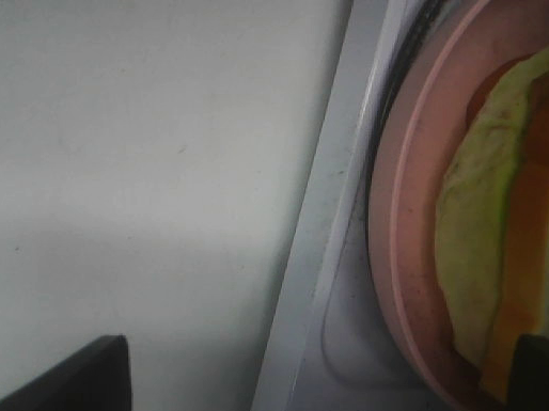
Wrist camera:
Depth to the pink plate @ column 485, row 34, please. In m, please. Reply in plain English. It's about 0.220 m away.
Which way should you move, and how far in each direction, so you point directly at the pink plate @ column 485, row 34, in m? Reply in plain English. I'd say 0.069 m right and 0.071 m up.
